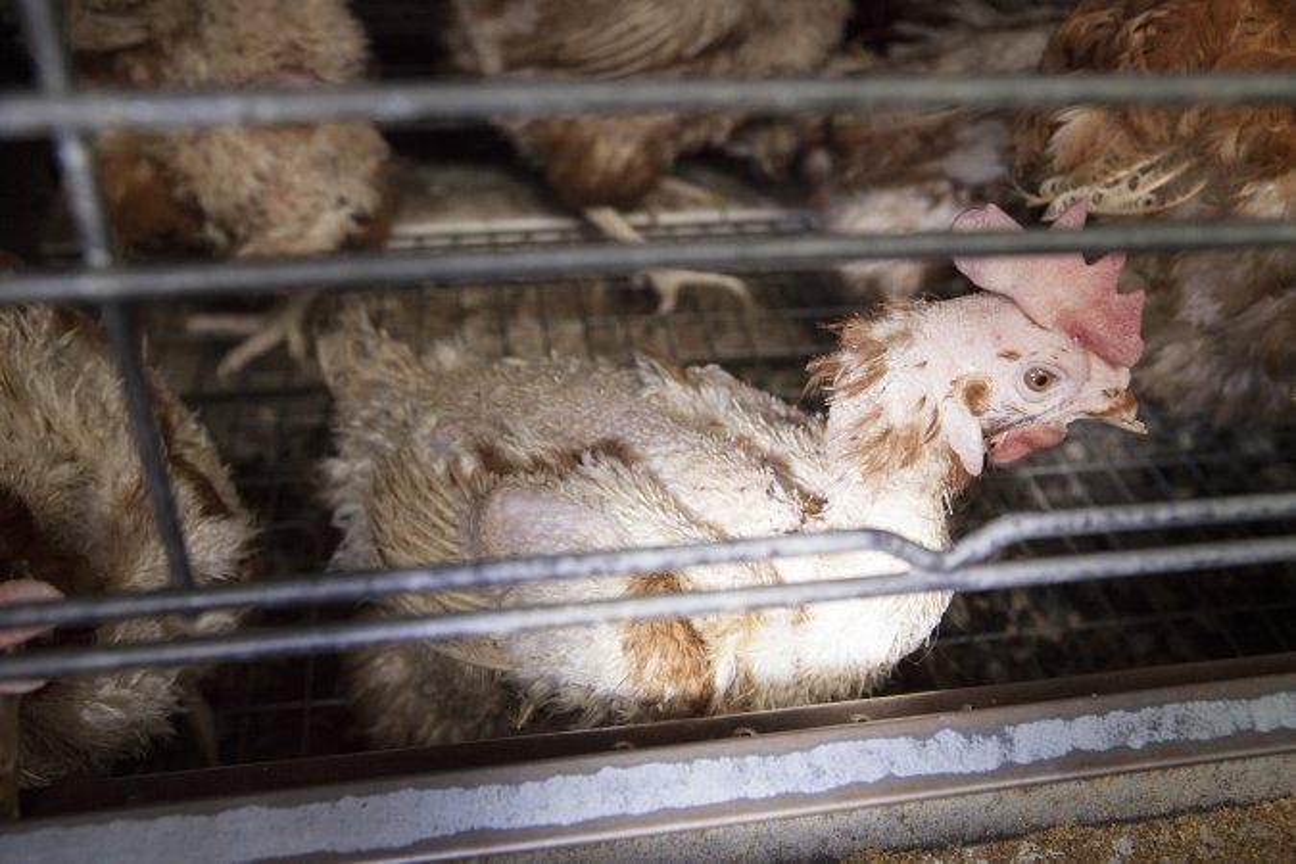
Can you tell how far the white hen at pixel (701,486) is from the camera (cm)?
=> 55 centimeters.
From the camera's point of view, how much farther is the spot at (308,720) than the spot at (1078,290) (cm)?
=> 10 centimeters.
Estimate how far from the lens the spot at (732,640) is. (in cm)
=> 53 centimeters.
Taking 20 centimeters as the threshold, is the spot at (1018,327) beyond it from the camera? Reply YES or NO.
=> YES.
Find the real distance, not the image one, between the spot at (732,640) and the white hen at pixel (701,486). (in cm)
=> 6 centimeters.
